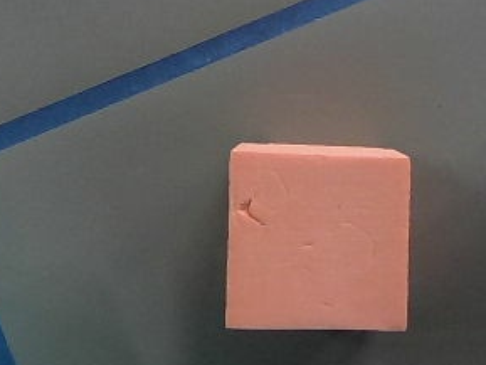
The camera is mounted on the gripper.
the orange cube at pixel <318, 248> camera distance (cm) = 26.9
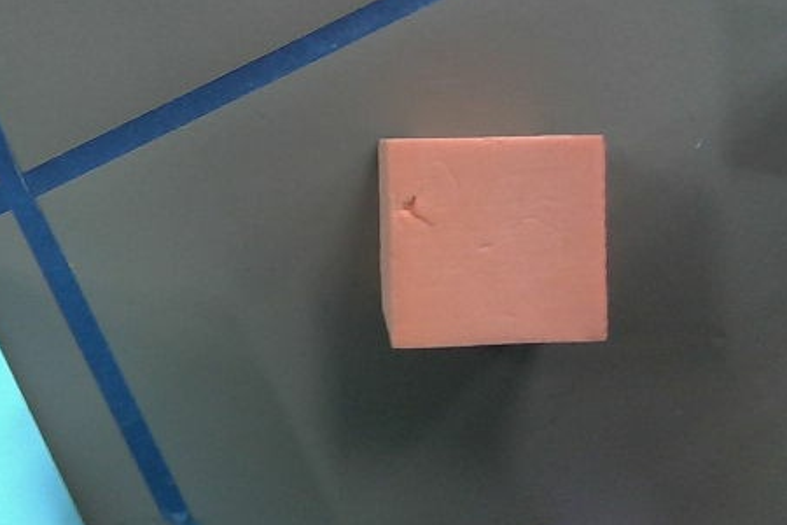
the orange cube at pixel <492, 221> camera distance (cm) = 23.7
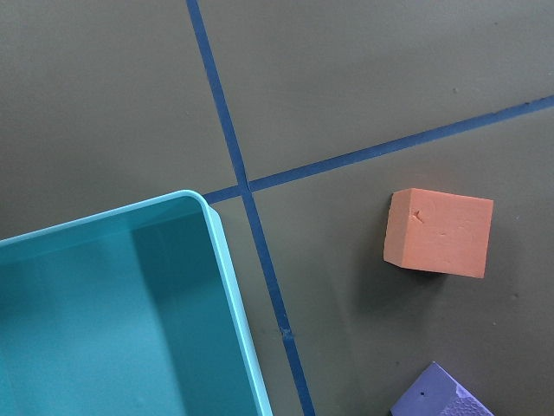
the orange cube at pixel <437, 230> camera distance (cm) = 30.6
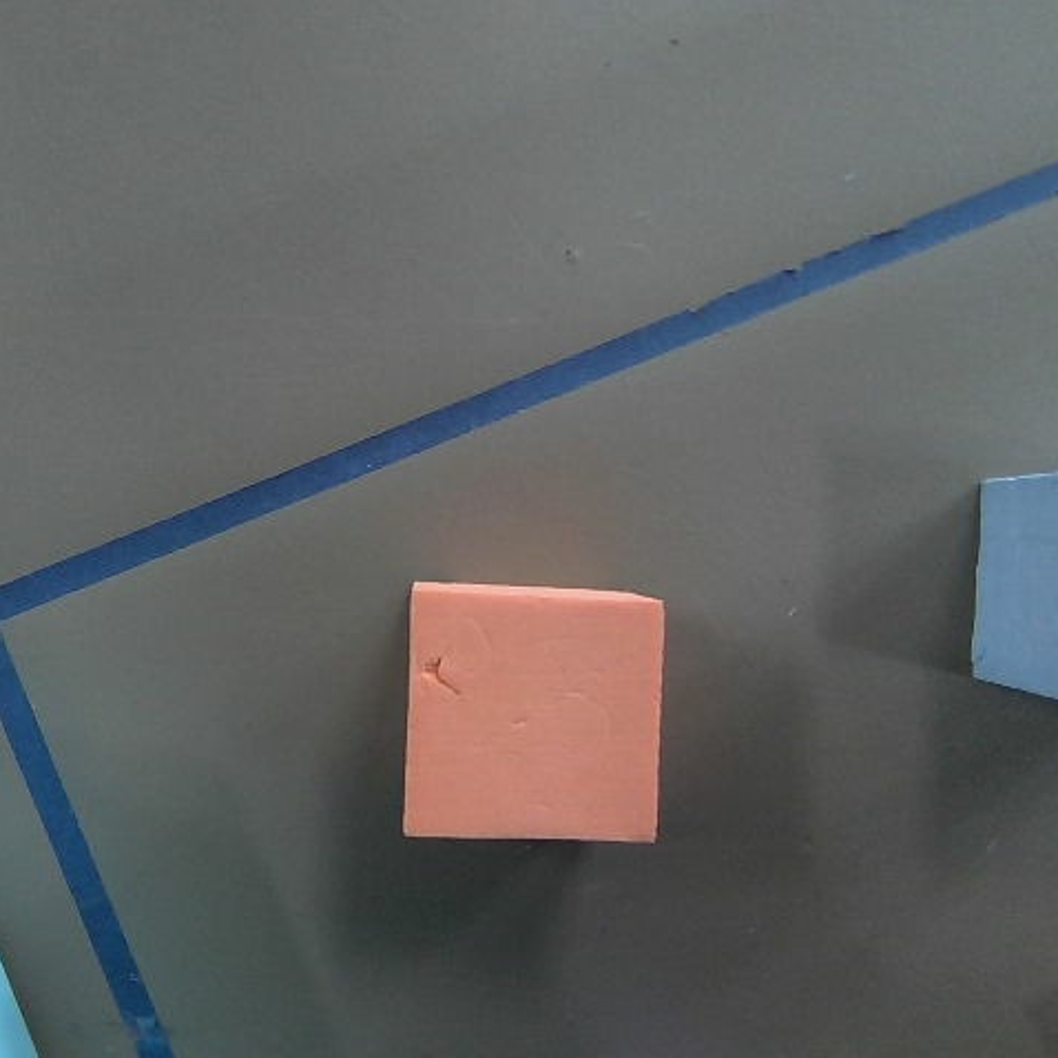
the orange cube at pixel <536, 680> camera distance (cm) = 25.4
